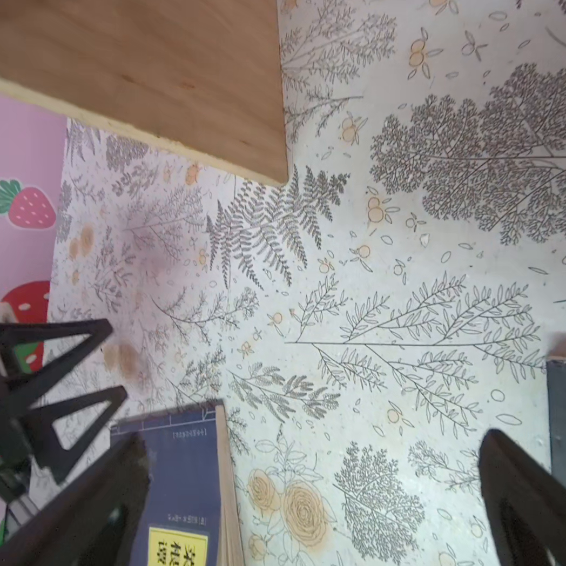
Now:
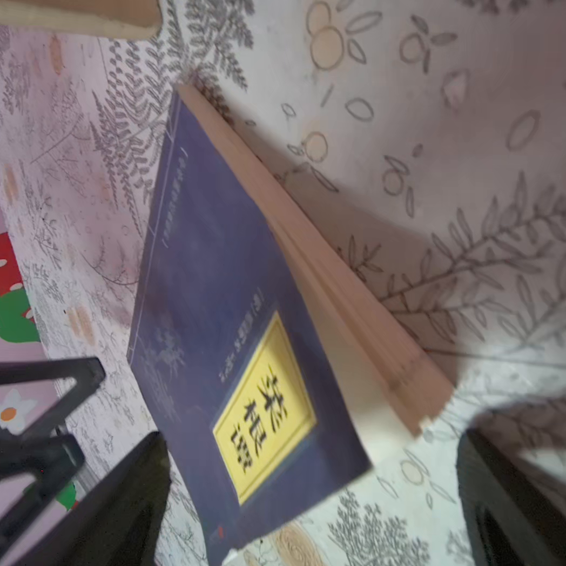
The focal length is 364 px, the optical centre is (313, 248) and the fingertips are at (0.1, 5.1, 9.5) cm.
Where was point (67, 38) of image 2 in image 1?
[207, 168]
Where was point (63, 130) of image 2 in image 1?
[176, 215]
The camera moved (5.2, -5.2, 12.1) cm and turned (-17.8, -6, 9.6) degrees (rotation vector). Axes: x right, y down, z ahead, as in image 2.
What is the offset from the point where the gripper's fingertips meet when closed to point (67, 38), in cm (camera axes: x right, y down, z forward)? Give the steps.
In image 1: (207, 168)
Lens distortion: small
Corrected for the turn = (207, 168) rotated by (17.8, 6, -9.6) degrees = (215, 60)
Disparity in x = 215 − 67 = 148 px
Pixels from centre = 215 − 313 = -98 px
Depth = (focal length × move right − pixels from centre × move ahead) / disparity = (364 × 5.2 − (-98) × 12.1) / 148 = (1892.8 − (-1185.8)) / 148 = 3078.6 / 148 = 20.8 cm
Right of the camera ≈ -14.1 cm
Down from the camera ≈ -11.2 cm
From the fingertips = (right, down, depth) − fingertips = (-14.1, -11.2, 20.8) − (0.1, 5.1, 9.5) = (-14.2, -16.3, 11.3) cm
Between the fingers? no
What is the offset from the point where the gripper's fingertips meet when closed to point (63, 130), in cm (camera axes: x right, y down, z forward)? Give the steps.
In image 1: (176, 215)
Lens distortion: small
Corrected for the turn = (176, 215) rotated by (17.8, 6, -9.6) degrees = (197, 119)
Disparity in x = 197 − 63 = 134 px
Pixels from centre = 197 − 313 = -116 px
Depth = (focal length × move right − pixels from centre × move ahead) / disparity = (364 × 5.2 − (-116) × 12.1) / 134 = (1892.8 − (-1403.6)) / 134 = 3296.4 / 134 = 24.6 cm
Right of the camera ≈ -16.9 cm
Down from the camera ≈ -7.4 cm
From the fingertips = (right, down, depth) − fingertips = (-16.9, -7.4, 24.6) − (0.1, 5.1, 9.5) = (-17.0, -12.5, 15.1) cm
Between the fingers? no
